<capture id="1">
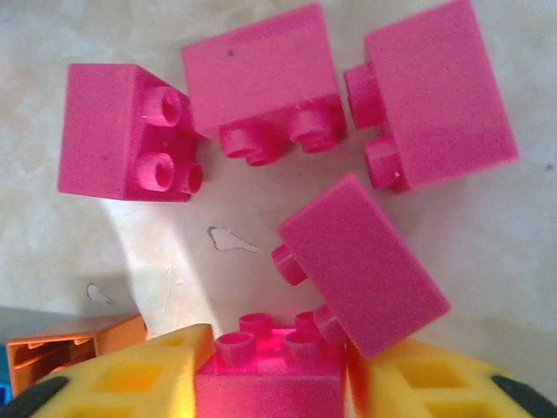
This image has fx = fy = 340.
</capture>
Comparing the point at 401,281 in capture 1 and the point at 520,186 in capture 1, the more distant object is the point at 520,186 in capture 1.
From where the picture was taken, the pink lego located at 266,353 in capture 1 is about 0.081 m away.
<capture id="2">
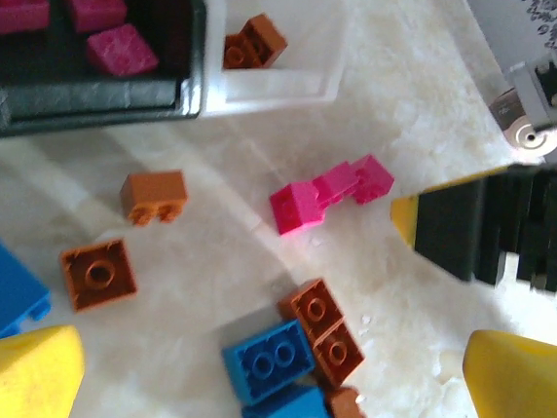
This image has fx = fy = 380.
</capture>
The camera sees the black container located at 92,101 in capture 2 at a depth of 0.205 m.
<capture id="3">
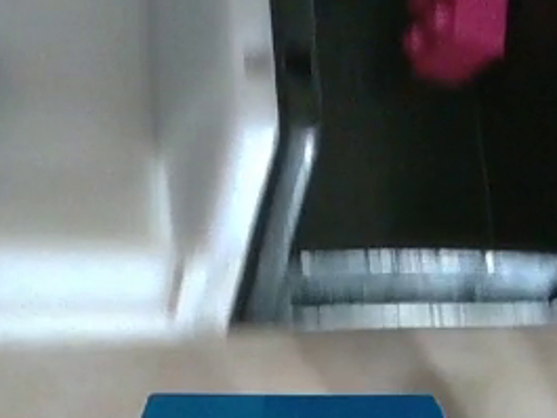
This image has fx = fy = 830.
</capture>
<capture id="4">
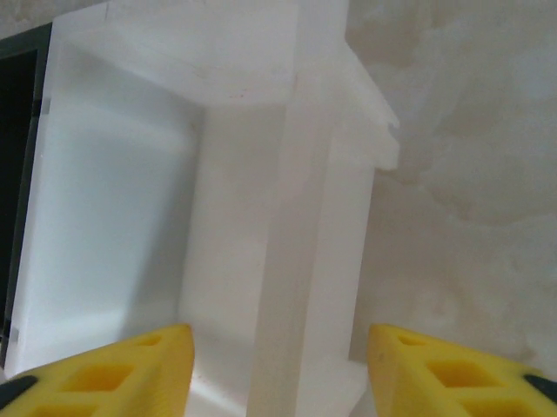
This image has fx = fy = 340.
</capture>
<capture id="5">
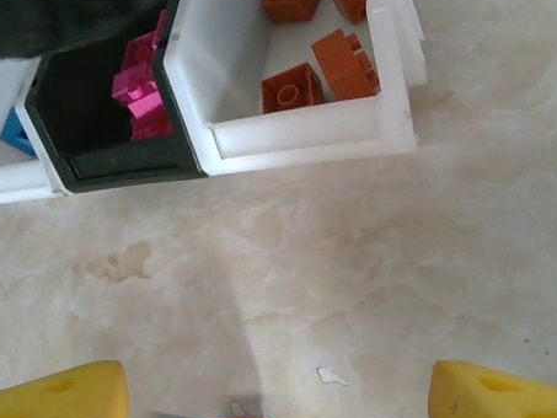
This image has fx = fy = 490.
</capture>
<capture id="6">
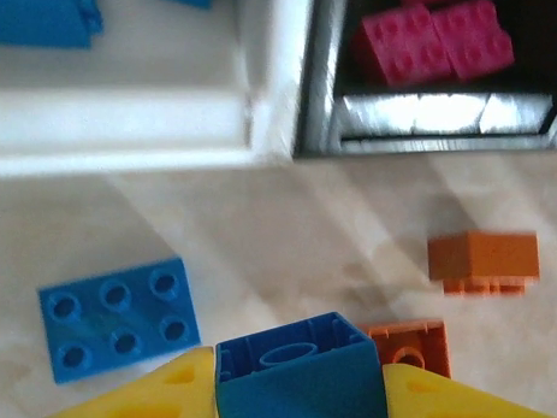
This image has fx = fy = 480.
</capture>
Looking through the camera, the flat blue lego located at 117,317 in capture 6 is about 0.159 m away.
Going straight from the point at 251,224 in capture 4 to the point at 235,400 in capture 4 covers 0.090 m.
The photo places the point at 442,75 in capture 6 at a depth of 0.199 m.
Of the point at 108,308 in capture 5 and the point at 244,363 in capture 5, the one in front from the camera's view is the point at 244,363 in capture 5.
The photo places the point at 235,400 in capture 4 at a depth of 0.173 m.
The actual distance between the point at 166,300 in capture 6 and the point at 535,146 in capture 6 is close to 0.158 m.
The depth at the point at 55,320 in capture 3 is 0.206 m.
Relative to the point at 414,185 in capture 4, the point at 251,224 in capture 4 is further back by 0.037 m.
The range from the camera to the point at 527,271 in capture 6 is 0.178 m.
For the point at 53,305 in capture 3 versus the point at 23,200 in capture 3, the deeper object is the point at 23,200 in capture 3.
